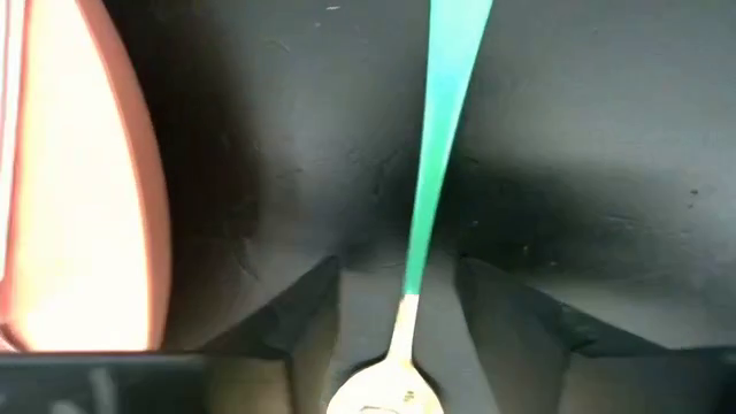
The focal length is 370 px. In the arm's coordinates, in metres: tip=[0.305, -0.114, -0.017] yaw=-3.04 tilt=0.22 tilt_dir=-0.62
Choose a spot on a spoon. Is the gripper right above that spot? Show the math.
Spoon: at (428, 219)
Where the gripper would land: (405, 275)
Gap right in the picture ≈ 0.007 m
Gap up in the picture ≈ 0.020 m
Picture right, in the arm's axes = (cos(yaw), sin(yaw)) = (cos(-3.04), sin(-3.04)) = (-0.995, -0.101)
Picture up, in the arm's axes = (-sin(yaw), cos(yaw)) = (0.101, -0.995)
Move = gap right · picture right + gap up · picture up = 0.007 · (-0.995, -0.101) + 0.020 · (0.101, -0.995) = (-0.005, -0.021) m
Goal = tip + move = (0.305, -0.114) + (-0.005, -0.021) = (0.300, -0.135) m
Length of the move = √((-0.005)² + (-0.021)²) = 0.022 m
Lined up (within 0.02 m)? 0.022 ≥ 0.02, so no
